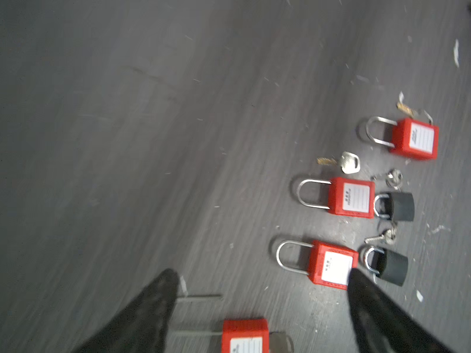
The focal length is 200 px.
the black padlock at (398, 201) fingertip range - 0.212 meters
lateral move to align with the red padlock at (333, 260) - 0.079 meters to the right
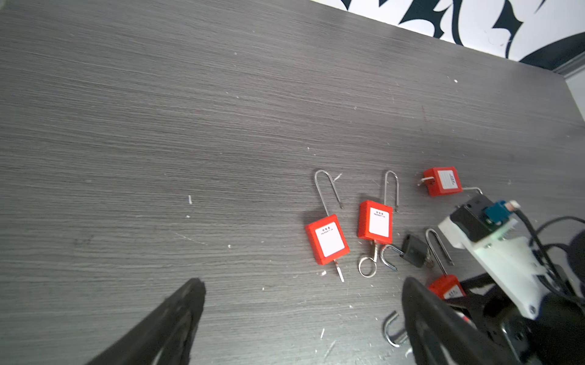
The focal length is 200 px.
the red padlock at (330, 246) fingertip range - 0.152 meters
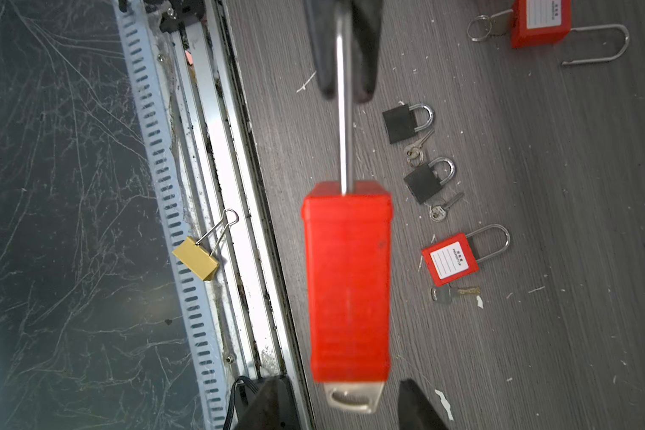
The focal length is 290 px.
the white label at (448, 258) fingertip range - 0.225 meters
